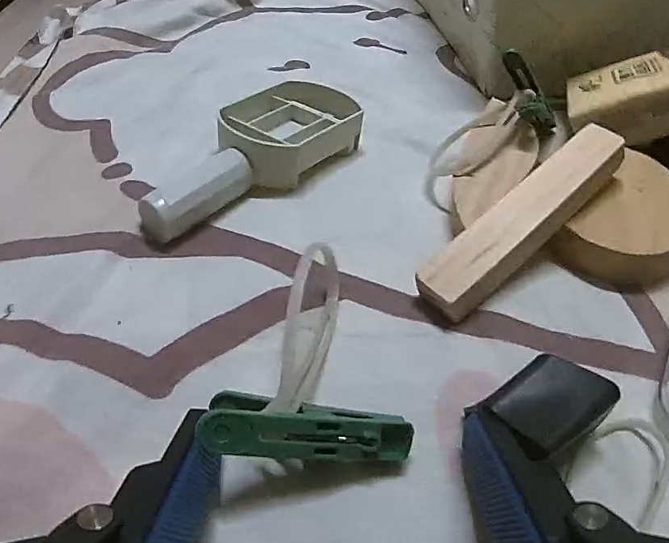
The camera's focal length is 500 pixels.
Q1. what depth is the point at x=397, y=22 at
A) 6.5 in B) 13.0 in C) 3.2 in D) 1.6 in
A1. B

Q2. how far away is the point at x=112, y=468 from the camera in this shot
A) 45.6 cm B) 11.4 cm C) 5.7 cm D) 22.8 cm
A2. B

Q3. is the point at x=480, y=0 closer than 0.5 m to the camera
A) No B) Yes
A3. B

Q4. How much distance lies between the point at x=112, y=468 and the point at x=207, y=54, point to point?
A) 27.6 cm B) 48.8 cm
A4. A

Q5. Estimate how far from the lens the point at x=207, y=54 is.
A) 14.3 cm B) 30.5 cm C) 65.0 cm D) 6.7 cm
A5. B

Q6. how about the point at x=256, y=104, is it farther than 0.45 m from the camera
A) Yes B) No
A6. B

